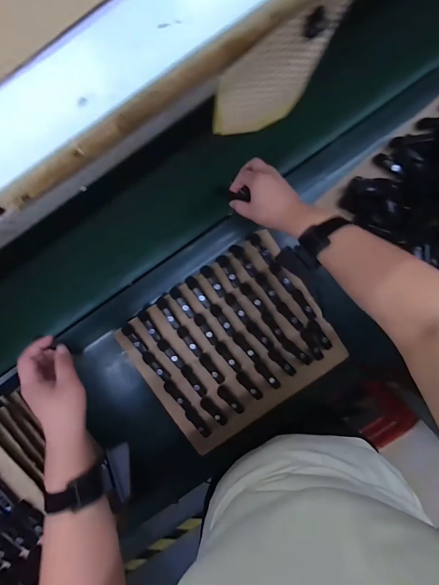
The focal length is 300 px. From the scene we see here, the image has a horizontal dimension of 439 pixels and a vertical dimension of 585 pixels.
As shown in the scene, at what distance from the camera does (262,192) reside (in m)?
0.42

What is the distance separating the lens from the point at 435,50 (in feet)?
1.84

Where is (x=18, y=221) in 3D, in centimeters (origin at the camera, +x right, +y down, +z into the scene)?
(-11.4, -4.0, 16.4)

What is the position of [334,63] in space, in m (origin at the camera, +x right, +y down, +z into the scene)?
(0.245, -0.491, 0.618)

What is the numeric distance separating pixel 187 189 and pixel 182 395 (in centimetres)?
39.1

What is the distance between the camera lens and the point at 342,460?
0.45m

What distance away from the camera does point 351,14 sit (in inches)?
21.94

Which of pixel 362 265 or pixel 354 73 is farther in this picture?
pixel 354 73

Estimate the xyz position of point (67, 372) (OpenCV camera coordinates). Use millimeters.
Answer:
(-196, 103, 383)

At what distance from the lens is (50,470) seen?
0.35m

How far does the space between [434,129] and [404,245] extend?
220mm

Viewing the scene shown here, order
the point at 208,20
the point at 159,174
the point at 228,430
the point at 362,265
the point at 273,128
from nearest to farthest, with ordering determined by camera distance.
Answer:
1. the point at 208,20
2. the point at 362,265
3. the point at 159,174
4. the point at 228,430
5. the point at 273,128

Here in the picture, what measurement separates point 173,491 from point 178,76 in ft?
2.39

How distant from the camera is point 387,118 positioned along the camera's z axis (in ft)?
1.99

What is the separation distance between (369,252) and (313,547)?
0.917 feet

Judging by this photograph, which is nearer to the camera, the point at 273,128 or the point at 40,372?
the point at 40,372

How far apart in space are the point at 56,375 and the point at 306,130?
73.1 centimetres

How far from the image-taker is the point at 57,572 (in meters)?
0.33

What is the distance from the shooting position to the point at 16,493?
427 mm

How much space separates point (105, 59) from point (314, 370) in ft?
1.84

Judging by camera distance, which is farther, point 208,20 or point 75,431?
point 75,431

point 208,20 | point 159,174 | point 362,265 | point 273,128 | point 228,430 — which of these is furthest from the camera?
point 273,128

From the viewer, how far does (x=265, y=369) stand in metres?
0.57
